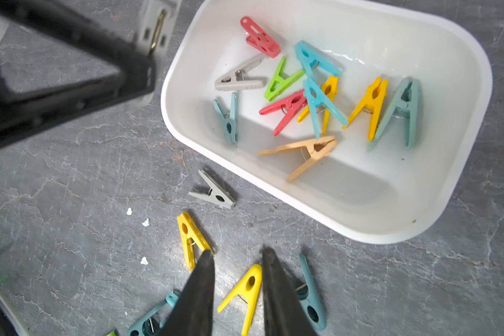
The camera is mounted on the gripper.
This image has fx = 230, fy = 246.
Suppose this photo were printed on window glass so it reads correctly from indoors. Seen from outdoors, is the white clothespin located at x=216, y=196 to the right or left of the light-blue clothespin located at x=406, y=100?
Right.
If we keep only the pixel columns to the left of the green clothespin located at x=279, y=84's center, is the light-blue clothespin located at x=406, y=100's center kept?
No.
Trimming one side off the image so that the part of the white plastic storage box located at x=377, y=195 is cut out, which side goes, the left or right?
Right.
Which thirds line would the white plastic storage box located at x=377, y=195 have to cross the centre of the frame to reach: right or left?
Left.
